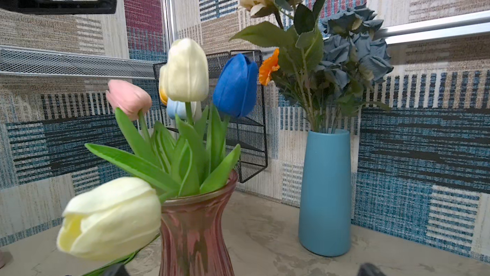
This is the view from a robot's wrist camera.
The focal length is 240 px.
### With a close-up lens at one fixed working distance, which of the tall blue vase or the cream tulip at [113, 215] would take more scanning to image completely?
the tall blue vase

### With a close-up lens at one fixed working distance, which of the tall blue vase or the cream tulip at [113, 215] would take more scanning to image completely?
the tall blue vase

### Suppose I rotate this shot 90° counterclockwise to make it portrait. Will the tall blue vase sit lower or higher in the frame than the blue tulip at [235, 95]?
higher

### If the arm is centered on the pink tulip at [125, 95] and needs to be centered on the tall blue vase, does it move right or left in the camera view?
right

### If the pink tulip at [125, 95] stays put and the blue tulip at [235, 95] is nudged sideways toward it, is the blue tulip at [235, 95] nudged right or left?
left

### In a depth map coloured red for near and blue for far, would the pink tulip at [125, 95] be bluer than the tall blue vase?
no

